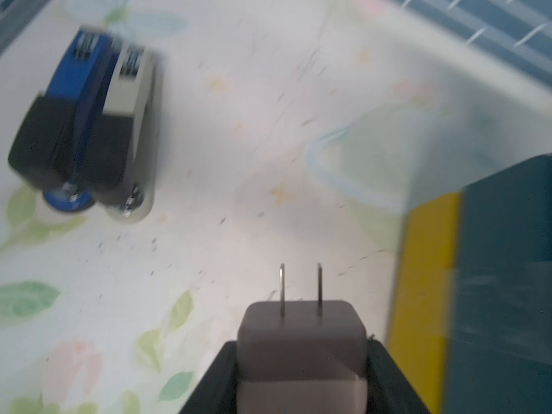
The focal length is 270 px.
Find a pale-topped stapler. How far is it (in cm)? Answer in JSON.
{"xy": [80, 150], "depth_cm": 20.4}
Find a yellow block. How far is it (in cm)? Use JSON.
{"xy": [417, 342], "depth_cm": 23.5}
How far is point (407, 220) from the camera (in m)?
0.308
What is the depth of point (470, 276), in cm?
21.0
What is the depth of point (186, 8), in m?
0.318
